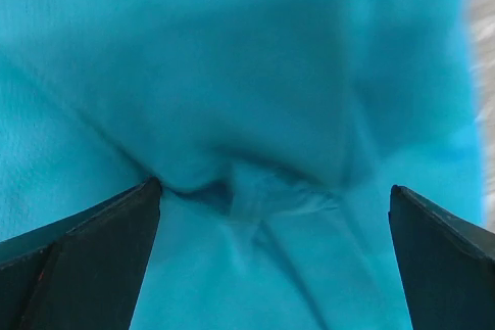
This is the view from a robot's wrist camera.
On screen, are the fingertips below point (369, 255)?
No.
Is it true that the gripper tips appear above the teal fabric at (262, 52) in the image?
No.
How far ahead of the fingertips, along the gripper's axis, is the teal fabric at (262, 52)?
1.9 in from the fingertips.
